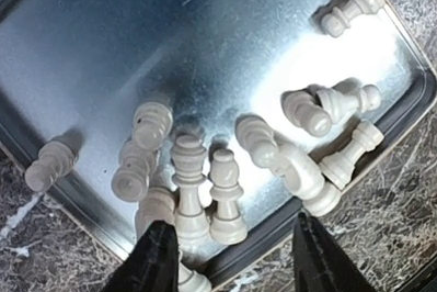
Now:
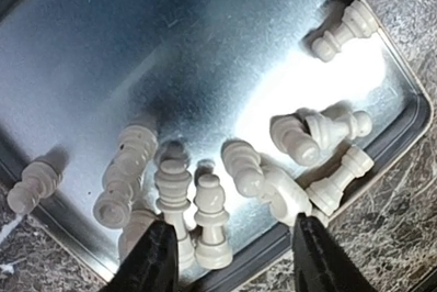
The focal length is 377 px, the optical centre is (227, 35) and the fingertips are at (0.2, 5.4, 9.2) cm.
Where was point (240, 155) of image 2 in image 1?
[253, 129]
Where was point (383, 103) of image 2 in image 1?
[391, 79]
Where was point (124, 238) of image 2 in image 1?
[140, 214]
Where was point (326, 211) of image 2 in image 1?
[339, 184]
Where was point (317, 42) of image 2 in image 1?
[326, 18]
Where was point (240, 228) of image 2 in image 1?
[254, 204]
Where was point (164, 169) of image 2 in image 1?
[180, 144]
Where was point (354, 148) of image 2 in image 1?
[364, 123]
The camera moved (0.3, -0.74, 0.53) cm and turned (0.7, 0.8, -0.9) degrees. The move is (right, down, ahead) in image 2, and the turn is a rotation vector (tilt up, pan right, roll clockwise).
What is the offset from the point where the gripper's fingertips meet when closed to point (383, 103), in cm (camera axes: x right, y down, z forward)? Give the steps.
Same point in image 1: (391, 79)
Lens distortion: too large to triangulate
Depth ~ 16.1 cm
Right of the camera ~ 7.2 cm
Down from the camera ~ 3.1 cm
Offset = (right, down, depth) - fingertips = (7.2, 3.1, 16.1) - (0.2, 5.4, 9.2) = (7.0, -2.3, 6.9) cm
Would closing now pinch that exact spot? no
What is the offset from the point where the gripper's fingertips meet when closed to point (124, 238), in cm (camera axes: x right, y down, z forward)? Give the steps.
Same point in image 1: (140, 214)
Lens distortion: too large to triangulate
Depth ~ 13.1 cm
Right of the camera ~ -4.1 cm
Down from the camera ~ 8.1 cm
Offset = (right, down, depth) - fingertips = (-4.1, 8.1, 13.1) - (0.2, 5.4, 9.2) = (-4.3, 2.7, 3.9) cm
Would closing now pinch that exact spot? no
